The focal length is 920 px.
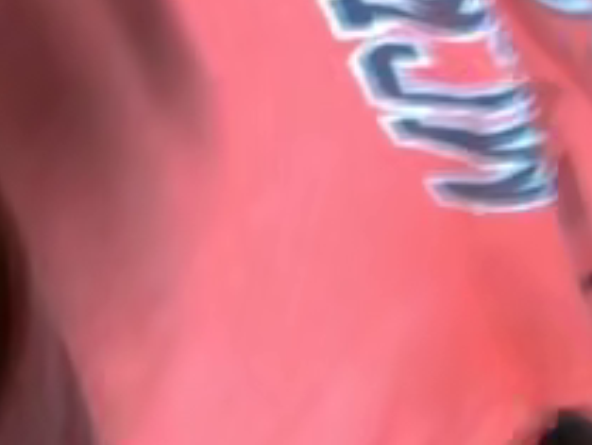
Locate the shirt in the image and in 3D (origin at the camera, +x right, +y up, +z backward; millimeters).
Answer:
(225, 194), at (-12, 5, -146)

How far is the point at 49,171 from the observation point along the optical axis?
4.25 inches

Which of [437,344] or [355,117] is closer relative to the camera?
[355,117]

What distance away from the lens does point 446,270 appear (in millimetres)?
225

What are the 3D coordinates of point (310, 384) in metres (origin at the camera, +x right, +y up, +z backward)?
(0.002, -0.030, -0.180)

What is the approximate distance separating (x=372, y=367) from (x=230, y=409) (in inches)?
2.03

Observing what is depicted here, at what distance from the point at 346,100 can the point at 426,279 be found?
57mm

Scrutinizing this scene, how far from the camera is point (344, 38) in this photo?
0.17m

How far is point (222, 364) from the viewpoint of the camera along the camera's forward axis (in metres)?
0.15

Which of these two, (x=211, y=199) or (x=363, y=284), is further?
(x=363, y=284)

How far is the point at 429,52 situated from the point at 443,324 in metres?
0.07

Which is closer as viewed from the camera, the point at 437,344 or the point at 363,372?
the point at 363,372

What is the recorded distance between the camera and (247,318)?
6.28 inches

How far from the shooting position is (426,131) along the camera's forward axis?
0.646ft

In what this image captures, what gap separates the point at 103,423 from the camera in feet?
0.42

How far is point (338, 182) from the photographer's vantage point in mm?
180

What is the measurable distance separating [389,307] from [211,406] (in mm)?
64

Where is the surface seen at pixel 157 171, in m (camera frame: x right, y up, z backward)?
(-0.020, 0.007, -0.127)
